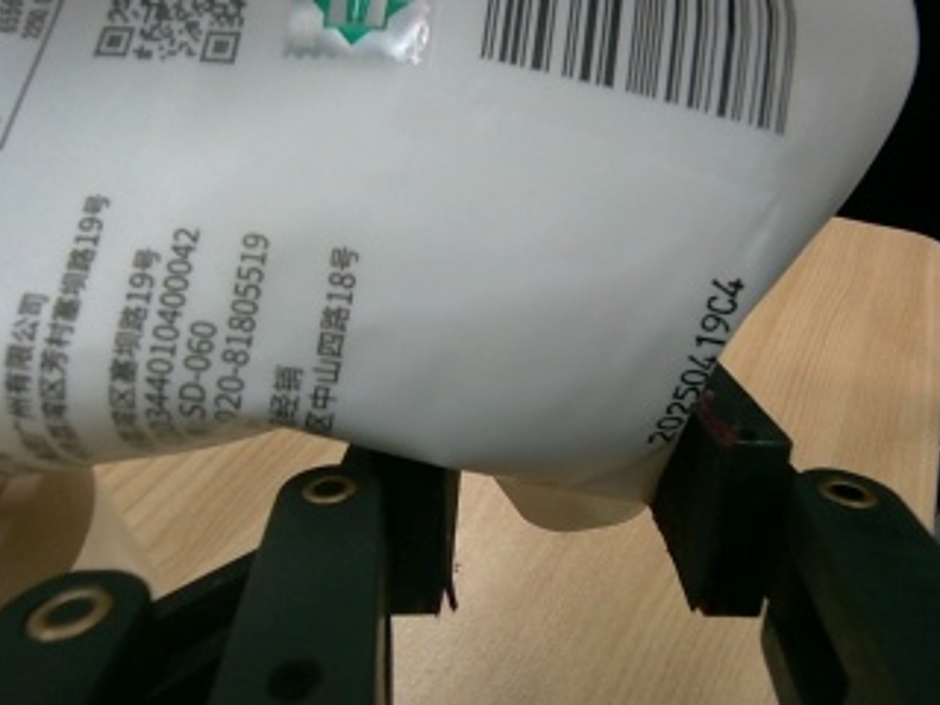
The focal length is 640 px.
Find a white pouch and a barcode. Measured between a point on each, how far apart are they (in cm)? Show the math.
White pouch: pixel (398, 227), depth ≈ 6.0 cm
Barcode: pixel (697, 54), depth ≈ 6.1 cm
Gap in the image plane ≈ 3.3 cm
Depth gap = 6.1 - 6.0 = 0.1 cm
Distance = √(gap in the image plane² + depth gap²) = √(3.3² + 0.1²) = 3.3 cm
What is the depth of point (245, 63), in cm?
7.2
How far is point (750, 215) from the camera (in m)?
0.06
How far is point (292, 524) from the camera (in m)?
0.06
